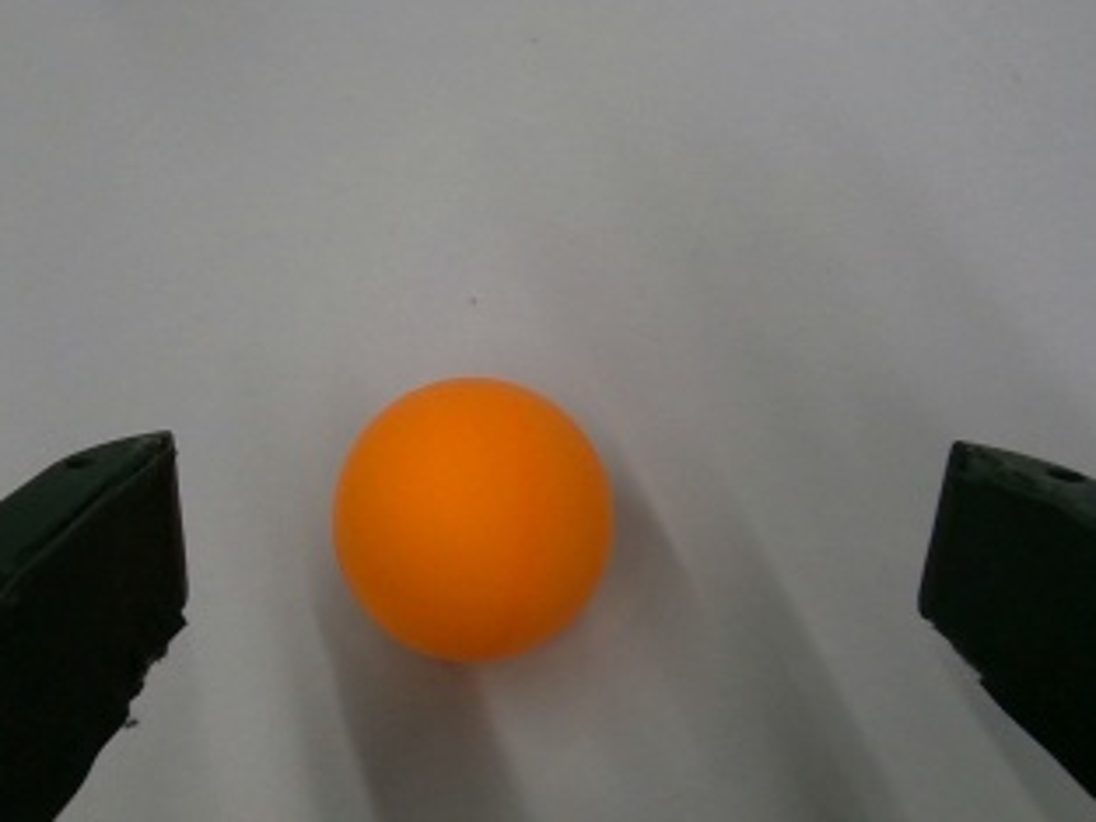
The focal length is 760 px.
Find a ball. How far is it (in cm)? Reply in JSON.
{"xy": [470, 519], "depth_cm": 9.6}
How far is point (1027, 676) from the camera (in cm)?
7.5
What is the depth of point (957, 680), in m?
0.114
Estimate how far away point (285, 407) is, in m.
0.146
